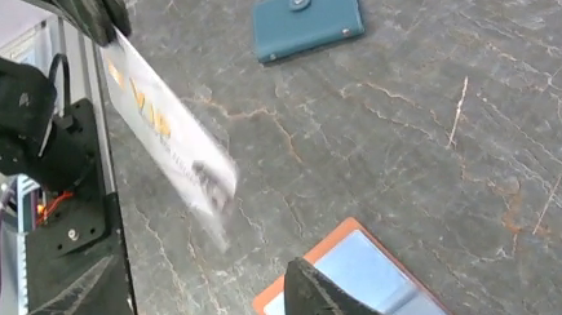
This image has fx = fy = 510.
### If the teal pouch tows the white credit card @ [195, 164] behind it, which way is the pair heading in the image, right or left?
right

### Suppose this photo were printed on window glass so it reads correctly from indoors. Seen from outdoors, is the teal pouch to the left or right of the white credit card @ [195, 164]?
left

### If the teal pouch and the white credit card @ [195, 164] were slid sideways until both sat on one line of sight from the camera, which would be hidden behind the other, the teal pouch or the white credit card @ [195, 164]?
the teal pouch

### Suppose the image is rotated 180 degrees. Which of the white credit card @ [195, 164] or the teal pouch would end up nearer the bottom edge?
the teal pouch

